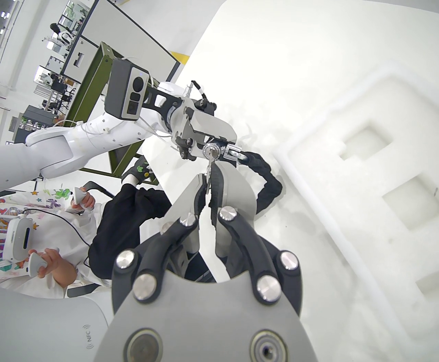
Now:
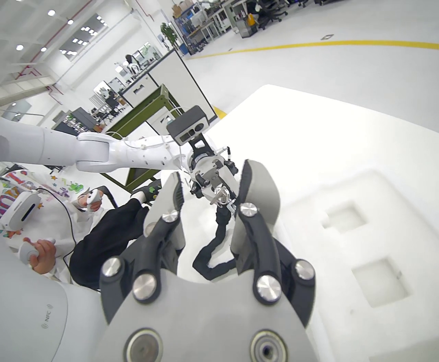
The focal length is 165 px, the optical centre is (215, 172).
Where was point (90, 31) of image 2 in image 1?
[2, 14]
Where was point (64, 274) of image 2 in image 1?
[93, 276]
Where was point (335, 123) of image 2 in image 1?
[326, 27]
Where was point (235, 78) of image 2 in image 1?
[185, 8]
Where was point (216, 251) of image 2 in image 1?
hidden
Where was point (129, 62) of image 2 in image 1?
[58, 32]
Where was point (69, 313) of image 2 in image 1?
[108, 320]
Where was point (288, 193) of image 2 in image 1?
[289, 130]
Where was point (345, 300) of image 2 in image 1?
[381, 230]
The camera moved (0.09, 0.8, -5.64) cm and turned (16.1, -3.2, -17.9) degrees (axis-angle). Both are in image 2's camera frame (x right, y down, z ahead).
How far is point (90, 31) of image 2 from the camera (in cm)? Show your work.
Same point in image 1: (2, 14)
Lens distortion: too large to triangulate
Depth ≈ 433.0 cm
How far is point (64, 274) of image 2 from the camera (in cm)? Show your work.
Same point in image 1: (93, 276)
Lens distortion: too large to triangulate
Depth ≈ 63.3 cm
